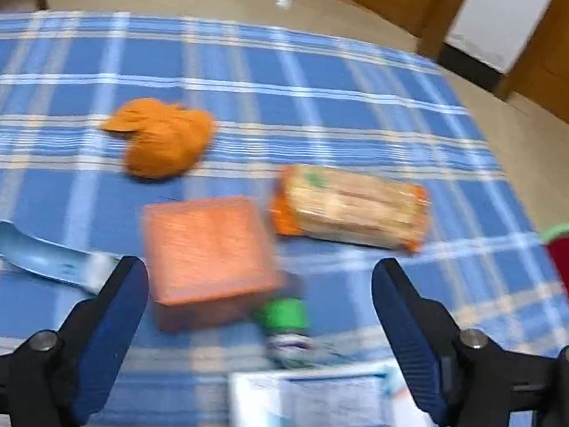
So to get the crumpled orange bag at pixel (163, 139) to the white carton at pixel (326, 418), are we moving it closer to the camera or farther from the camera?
closer
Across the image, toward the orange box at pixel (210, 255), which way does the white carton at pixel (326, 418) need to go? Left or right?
left
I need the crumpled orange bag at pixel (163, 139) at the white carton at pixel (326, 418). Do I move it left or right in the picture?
right
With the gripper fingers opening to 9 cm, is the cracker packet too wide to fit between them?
no
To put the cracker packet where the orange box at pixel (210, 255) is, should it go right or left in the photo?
left
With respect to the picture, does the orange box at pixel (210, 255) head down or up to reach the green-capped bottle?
down
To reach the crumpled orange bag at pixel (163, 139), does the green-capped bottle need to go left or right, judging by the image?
left
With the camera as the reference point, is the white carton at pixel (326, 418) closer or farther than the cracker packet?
closer
